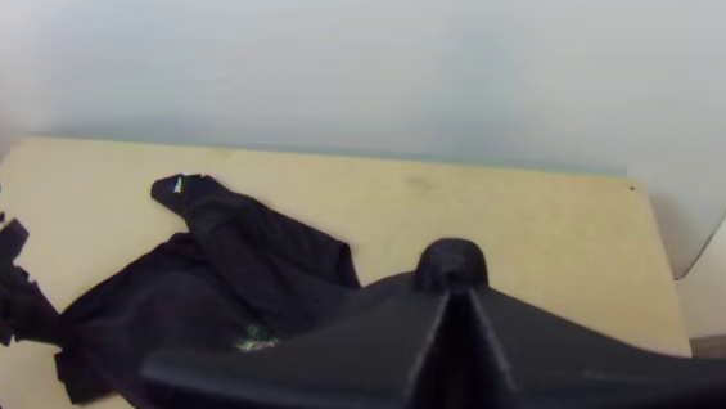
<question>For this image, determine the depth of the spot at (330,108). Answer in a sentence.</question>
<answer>The distance from the camera to the spot at (330,108) is 63 centimetres.</answer>
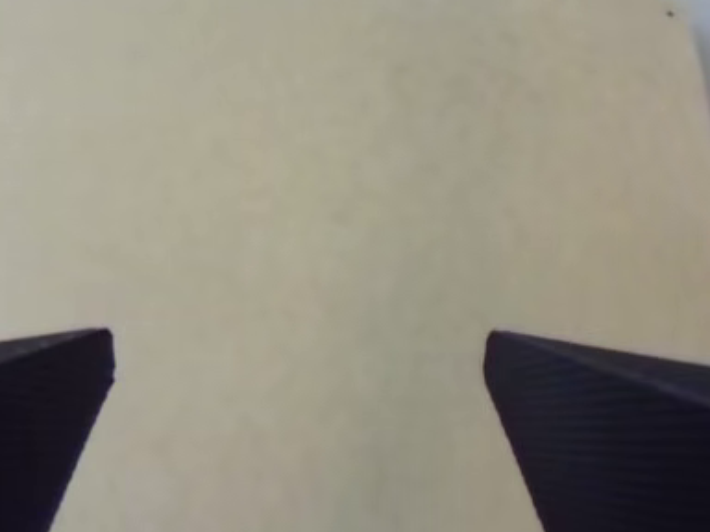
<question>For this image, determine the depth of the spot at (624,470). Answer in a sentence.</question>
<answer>The distance from the camera to the spot at (624,470) is 7 centimetres.</answer>
